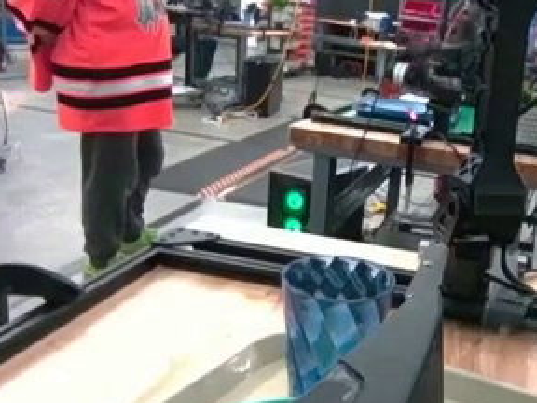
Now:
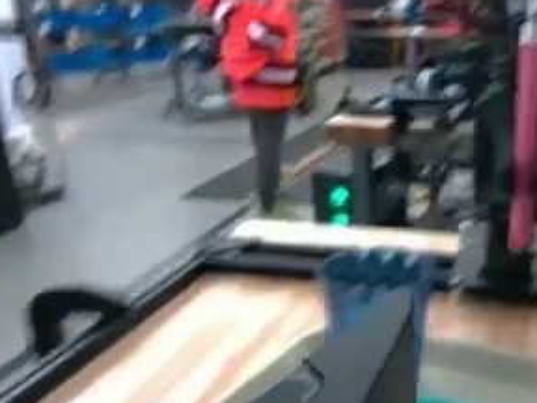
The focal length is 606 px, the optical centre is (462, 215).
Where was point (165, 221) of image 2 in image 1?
hidden
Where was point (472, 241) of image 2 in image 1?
[431, 259]
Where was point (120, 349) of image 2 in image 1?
[62, 336]
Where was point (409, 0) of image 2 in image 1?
[385, 13]
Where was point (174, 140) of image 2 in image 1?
hidden
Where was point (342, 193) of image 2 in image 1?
[296, 198]
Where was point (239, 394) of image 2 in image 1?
[188, 390]
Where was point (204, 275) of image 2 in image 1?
[157, 266]
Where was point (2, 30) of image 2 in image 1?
out of view
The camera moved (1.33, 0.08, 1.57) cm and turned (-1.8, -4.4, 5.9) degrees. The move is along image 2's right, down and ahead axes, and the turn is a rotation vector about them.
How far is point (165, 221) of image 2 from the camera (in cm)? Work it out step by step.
Same point in image 1: hidden, so can't triangulate
Depth ≈ 324.3 cm
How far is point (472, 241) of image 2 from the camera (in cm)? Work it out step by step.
Same point in image 1: (431, 259)
Lens distortion: small
With the camera's turn undone = (431, 259) rotated by (1.8, 4.4, -5.9) degrees = (481, 240)
Shift in x = 481 - 472 = 9 px, too small to triangulate
Depth ≈ 75.9 cm
